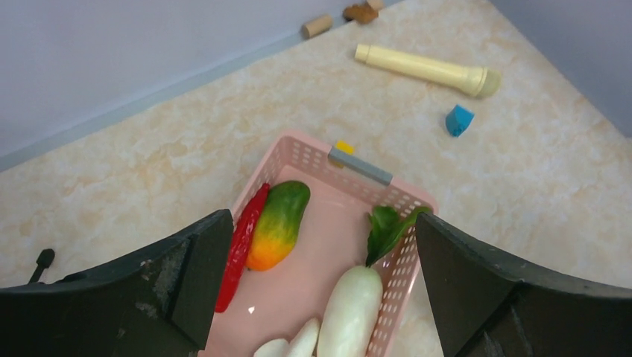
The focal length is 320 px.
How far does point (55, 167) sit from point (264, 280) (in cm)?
32.1

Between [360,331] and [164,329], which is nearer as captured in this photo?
[164,329]

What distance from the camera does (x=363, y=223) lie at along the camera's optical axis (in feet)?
1.446

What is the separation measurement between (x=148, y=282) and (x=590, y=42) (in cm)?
76.3

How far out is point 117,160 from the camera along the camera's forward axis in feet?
1.442

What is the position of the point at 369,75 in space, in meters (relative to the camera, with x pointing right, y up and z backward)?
(0.079, 0.171, -0.533)

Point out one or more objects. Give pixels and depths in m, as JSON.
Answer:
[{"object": "orange-green mango", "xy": [279, 223], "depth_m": 0.378}, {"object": "pink basket", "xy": [296, 152], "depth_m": 0.410}, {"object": "red chili", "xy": [240, 245], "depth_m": 0.358}]

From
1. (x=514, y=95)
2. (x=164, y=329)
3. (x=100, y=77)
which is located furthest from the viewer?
(x=514, y=95)

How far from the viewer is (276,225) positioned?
376 mm

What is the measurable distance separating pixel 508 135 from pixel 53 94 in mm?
654

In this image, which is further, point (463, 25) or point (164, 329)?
point (463, 25)

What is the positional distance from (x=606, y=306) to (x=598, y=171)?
0.615 metres

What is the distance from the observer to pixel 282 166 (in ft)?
1.458

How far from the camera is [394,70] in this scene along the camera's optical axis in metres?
0.530

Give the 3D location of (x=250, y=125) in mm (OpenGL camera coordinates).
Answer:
(-106, 79, -478)

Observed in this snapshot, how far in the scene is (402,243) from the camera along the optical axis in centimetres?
40.4

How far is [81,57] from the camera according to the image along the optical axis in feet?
1.259

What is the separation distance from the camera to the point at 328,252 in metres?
0.423
